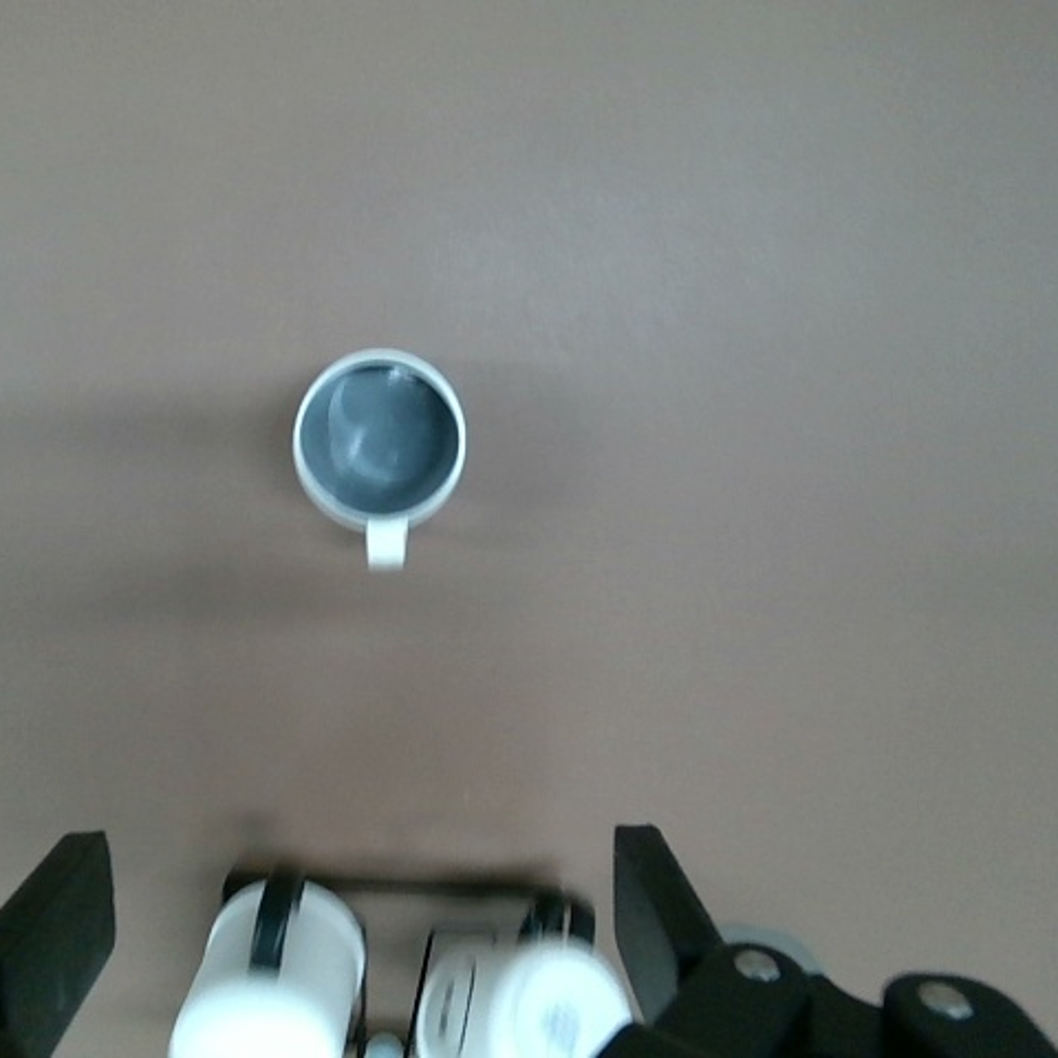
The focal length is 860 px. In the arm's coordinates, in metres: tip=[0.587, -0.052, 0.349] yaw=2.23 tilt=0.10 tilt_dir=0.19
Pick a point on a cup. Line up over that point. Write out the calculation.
Cup: pixel (378, 435)
Spot straight below the gripper: (422, 511)
Offset right in the image ≈ -0.024 m
Offset up in the image ≈ 0.047 m
Image right, in the arm's axes = (cos(yaw), sin(yaw)) = (cos(2.23), sin(2.23)) = (-0.612, 0.790)
Image up, in the arm's axes = (-sin(yaw), cos(yaw)) = (-0.790, -0.612)
Move = offset right · image right + offset up · image up = -0.024 · (-0.612, 0.790) + 0.047 · (-0.790, -0.612) = (-0.022, -0.048) m
Goal = tip + move = (0.587, -0.052) + (-0.022, -0.048) = (0.565, -0.100) m
Length of the move = √((-0.022)² + (-0.048)²) = 0.053 m
Lined up before moving (within 0.02 m)? 0.053 ≥ 0.02, so no
